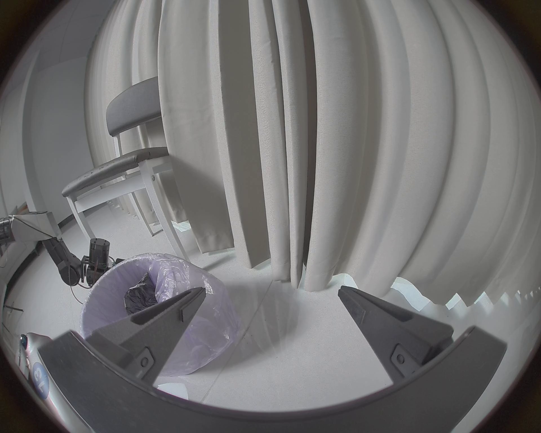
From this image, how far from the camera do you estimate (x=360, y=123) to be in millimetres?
191

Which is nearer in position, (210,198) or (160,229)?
(210,198)

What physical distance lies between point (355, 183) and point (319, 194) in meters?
0.08

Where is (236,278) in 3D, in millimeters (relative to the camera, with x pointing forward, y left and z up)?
(486, 118, -216)

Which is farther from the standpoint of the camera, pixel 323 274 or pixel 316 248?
pixel 323 274

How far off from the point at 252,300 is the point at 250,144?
17.11 inches

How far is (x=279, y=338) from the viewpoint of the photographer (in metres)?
0.31

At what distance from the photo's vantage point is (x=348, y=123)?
0.18 m

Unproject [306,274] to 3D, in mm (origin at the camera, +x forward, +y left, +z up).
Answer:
(367, -98, -153)

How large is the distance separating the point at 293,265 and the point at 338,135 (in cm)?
30.4

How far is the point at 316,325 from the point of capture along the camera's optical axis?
0.33m

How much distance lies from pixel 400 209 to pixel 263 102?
1.064 ft

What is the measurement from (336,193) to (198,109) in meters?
0.43

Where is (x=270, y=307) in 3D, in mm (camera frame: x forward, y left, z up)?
(388, -2, -267)

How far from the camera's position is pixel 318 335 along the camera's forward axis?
30.6 cm

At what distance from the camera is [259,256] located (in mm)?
484

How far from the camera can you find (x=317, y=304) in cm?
38.3

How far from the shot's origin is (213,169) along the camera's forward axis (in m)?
0.43

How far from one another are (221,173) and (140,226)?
3.008 ft

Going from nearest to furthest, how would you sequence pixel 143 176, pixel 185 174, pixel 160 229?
pixel 143 176 → pixel 185 174 → pixel 160 229

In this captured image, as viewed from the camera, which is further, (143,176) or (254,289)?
(254,289)

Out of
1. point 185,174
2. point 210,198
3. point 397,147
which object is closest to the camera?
point 397,147

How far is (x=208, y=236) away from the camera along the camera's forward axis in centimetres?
54.3
